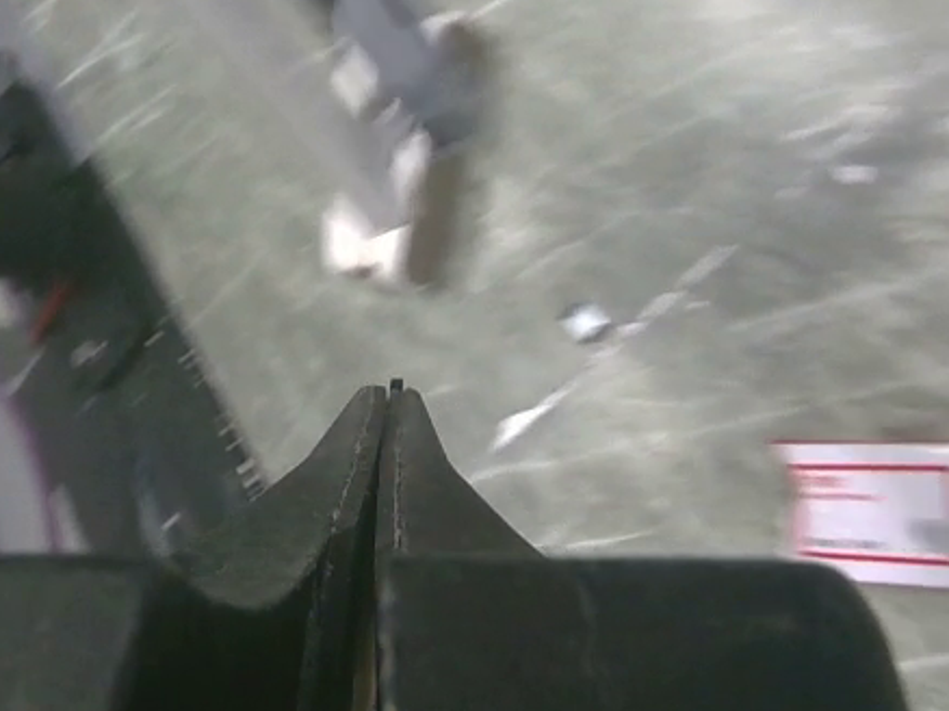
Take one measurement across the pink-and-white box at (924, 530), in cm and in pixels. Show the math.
True span ≈ 3.9 cm
Opposite edges: (924, 443), (924, 588)
Span in pixels = 588 − 443 = 145 px
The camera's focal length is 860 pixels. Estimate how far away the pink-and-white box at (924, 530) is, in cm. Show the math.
Depth = focal length × true span ÷ span in pixels = 860 × 3.9 ÷ 145 = 23.1 cm
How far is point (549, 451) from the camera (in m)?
0.306
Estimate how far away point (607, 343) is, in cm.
29.7
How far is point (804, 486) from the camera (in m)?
0.248
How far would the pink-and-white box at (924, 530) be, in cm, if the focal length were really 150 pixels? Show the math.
Depth = focal length × true span ÷ span in pixels = 150 × 3.9 ÷ 145 = 4.0 cm
